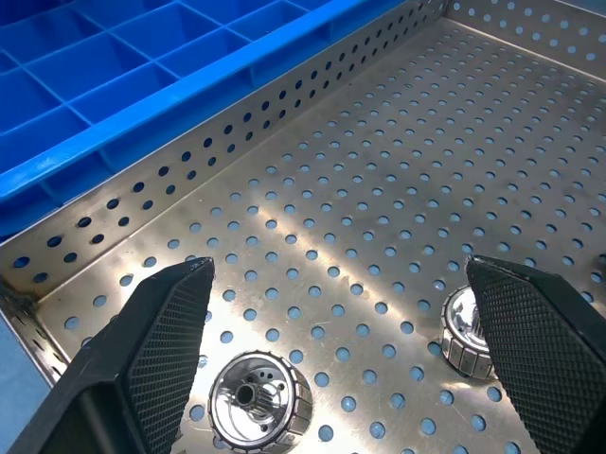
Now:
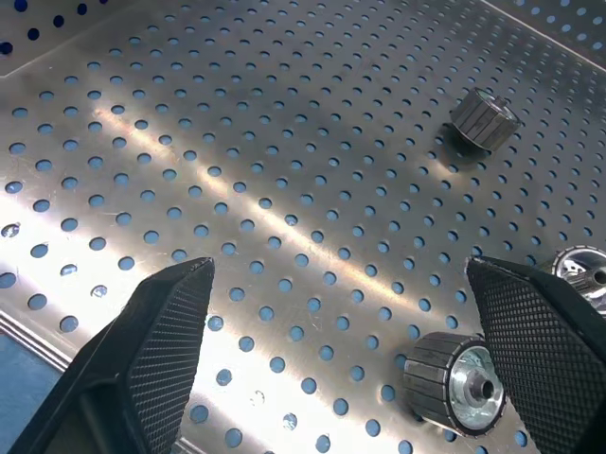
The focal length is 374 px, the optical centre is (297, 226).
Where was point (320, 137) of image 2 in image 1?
[449, 272]
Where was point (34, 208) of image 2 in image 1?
hidden
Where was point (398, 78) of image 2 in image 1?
[538, 198]
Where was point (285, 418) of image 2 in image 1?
out of view
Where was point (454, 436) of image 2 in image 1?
out of view
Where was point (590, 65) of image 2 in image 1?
out of view
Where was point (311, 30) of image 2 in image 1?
[441, 149]
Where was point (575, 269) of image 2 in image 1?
out of view
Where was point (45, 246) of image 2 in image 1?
hidden
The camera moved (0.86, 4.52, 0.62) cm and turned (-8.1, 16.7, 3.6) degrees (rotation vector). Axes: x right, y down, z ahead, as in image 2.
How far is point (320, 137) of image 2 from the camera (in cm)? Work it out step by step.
Match in image 1: (449, 272)
Lens distortion: small
Corrected for the turn = (449, 272) rotated by (8.1, -16.7, -3.6) degrees = (333, 212)
Shift in y = 212 − 137 = 75 px
Pixels from centre = 212 − 226 = -14 px
Depth = (focal length × move down − pixels from centre × move ahead) / shift = (374 × 4.52 − (-14) × 0.62) / 75 = (1690.48 − (-8.68)) / 75 = 1699.16 / 75 = 22.7 cm
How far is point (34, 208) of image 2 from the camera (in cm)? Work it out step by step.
Match in image 1: hidden, so can't triangulate
Depth ≈ 16.4 cm
